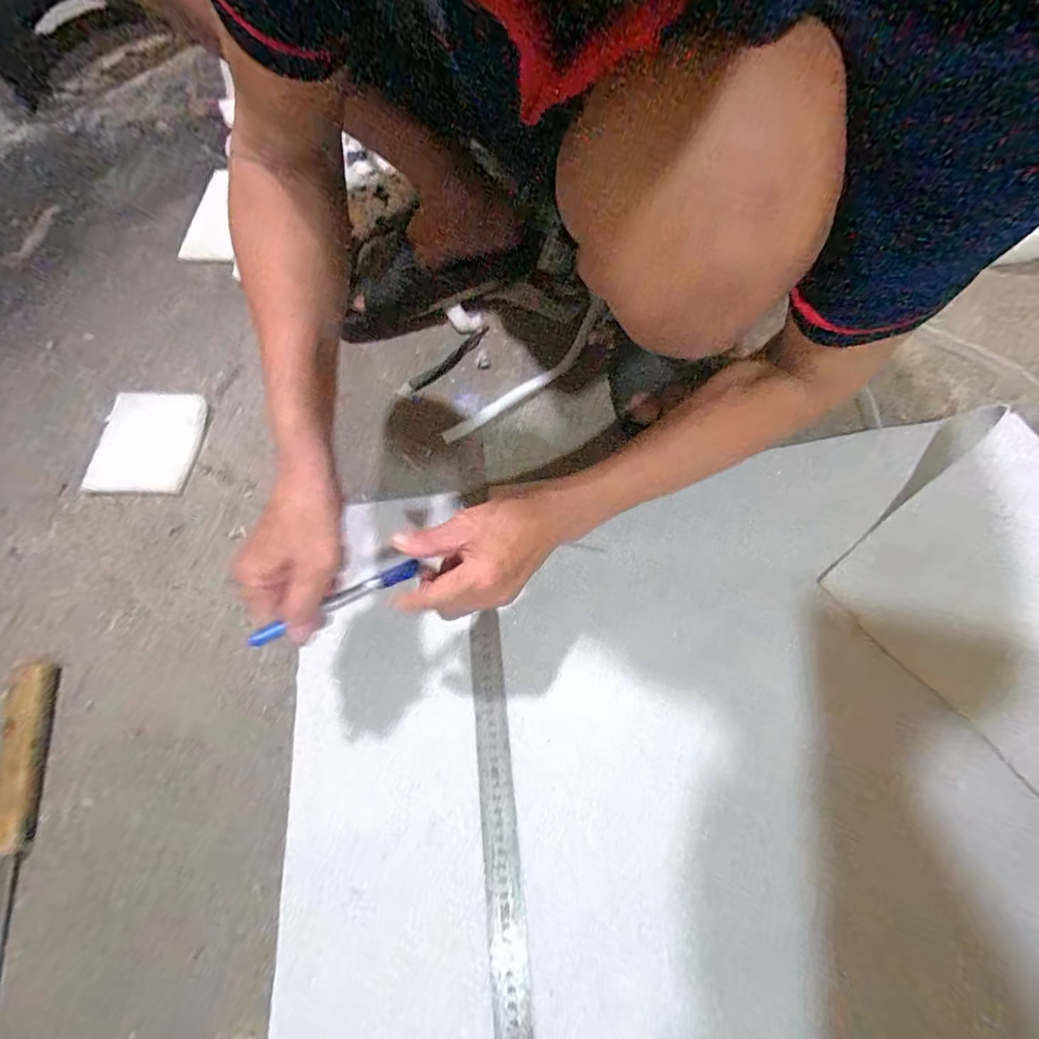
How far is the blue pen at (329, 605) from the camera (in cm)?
35.8
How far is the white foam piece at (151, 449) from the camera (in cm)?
56.3
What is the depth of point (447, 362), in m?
0.585
